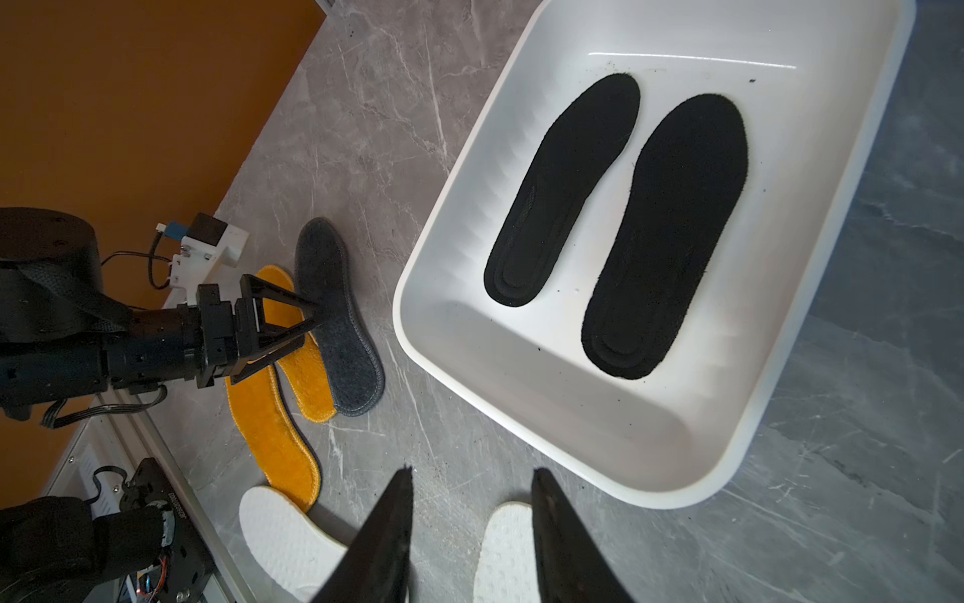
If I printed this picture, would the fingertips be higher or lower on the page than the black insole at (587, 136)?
lower
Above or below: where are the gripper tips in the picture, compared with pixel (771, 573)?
above
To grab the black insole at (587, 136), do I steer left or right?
right
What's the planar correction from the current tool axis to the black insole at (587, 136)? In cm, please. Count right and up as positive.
(10.7, 7.0)
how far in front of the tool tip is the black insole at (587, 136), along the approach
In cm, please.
28.8
